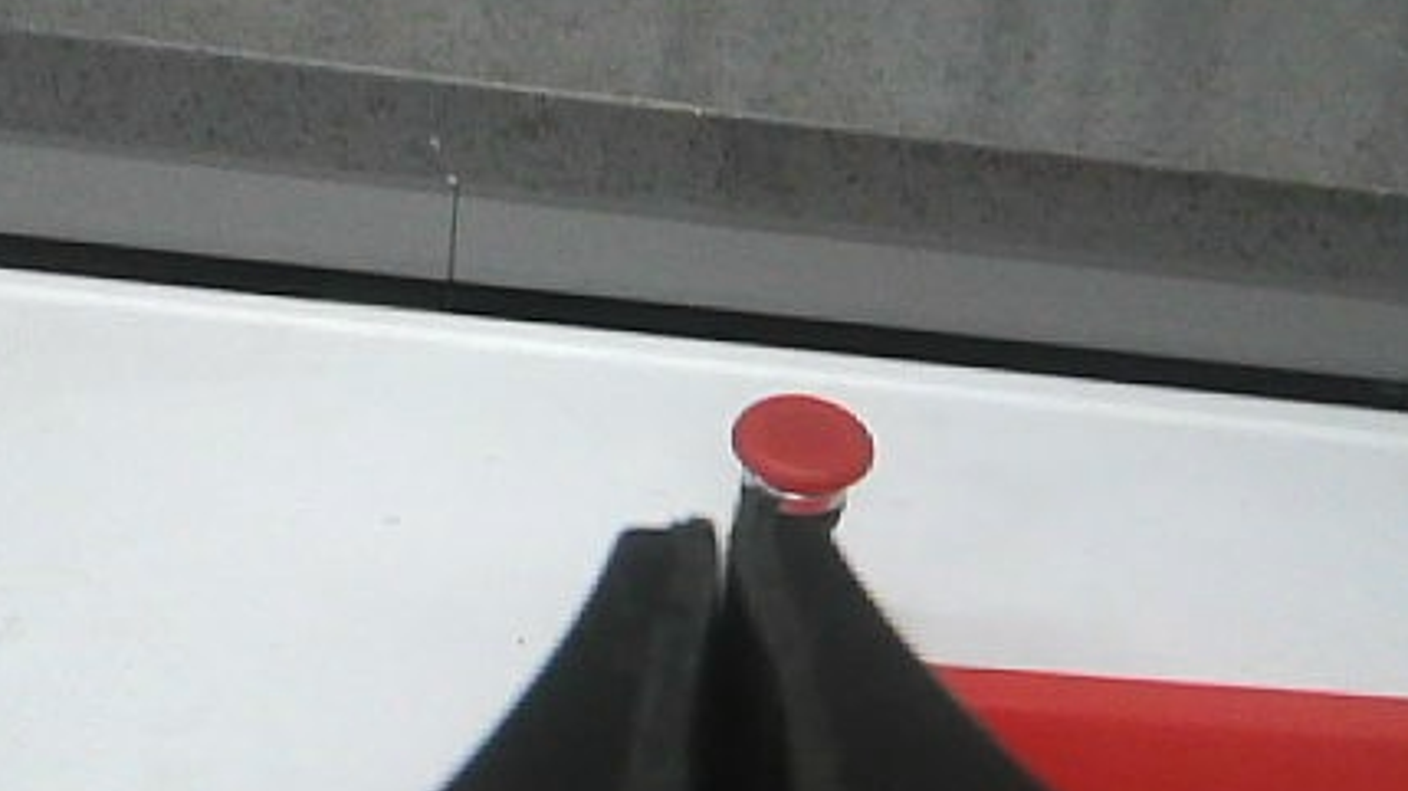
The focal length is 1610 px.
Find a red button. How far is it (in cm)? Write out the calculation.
Position in the image: (805, 444)
Opposite edges: (733, 446), (871, 446)
Span in pixels = 871 - 733 = 138 px
Real span ≈ 3.7 cm
Distance from the camera = focal length × real span / span in pixels = 1610 × 3.7 / 138 = 43.2 cm
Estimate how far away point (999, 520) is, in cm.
53.4
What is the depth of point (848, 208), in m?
0.569
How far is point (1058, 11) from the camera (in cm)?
67.3
